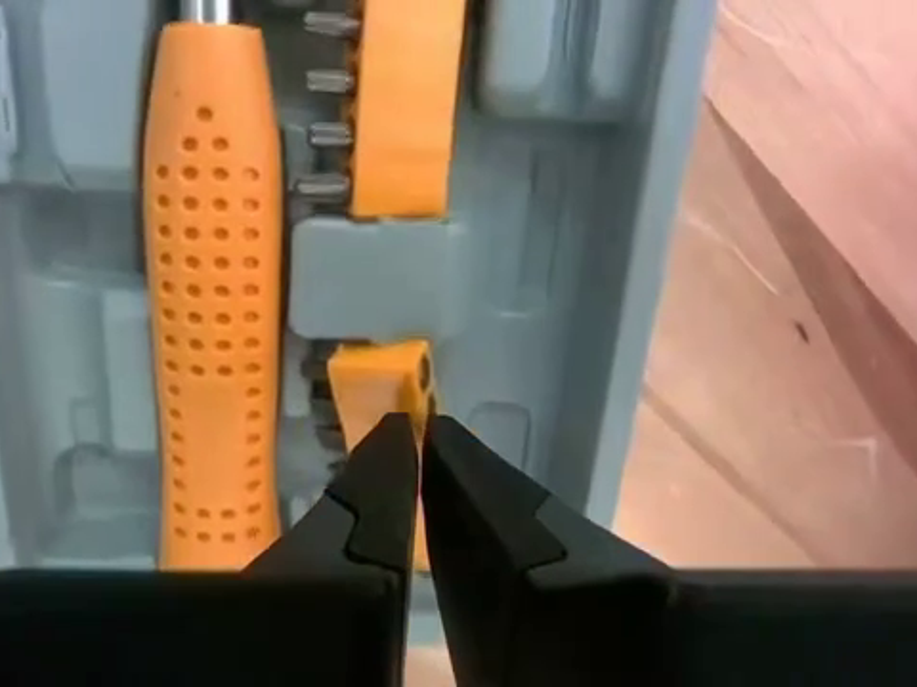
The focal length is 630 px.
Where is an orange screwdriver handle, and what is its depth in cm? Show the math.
Pixel: (213, 172)
Endpoints: (151, 295), (279, 295)
Span in the image = 279 - 151 = 128 px
True span ≈ 2.1 cm
Depth = focal length * true span / span in the image = 630 * 2.1 / 128 = 10.3 cm
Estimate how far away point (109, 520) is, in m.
0.129
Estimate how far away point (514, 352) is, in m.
0.124
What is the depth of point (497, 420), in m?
0.129
